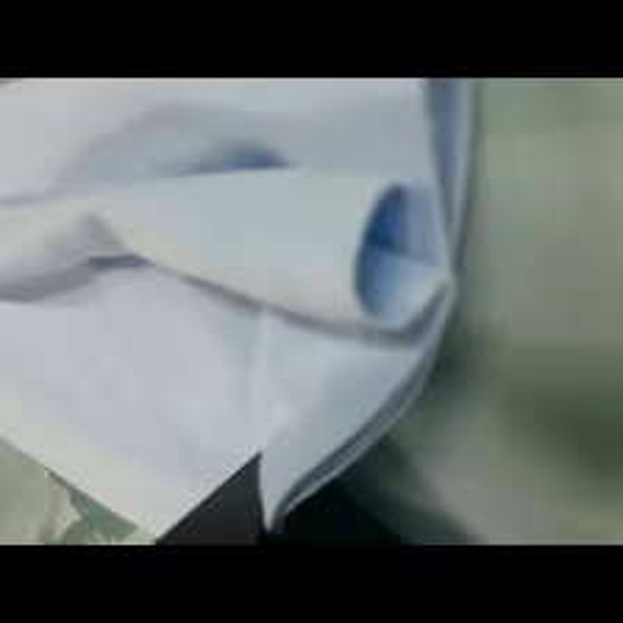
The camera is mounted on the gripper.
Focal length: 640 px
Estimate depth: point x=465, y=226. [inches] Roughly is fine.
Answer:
5 inches.
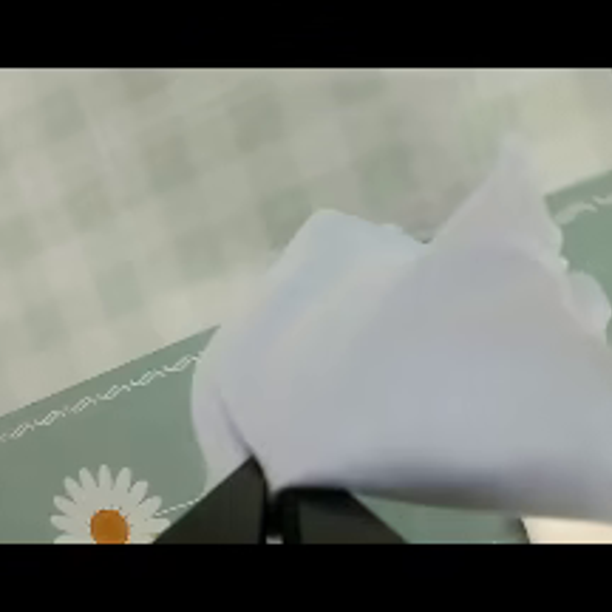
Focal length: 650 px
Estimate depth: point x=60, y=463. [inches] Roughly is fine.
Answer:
23 inches.
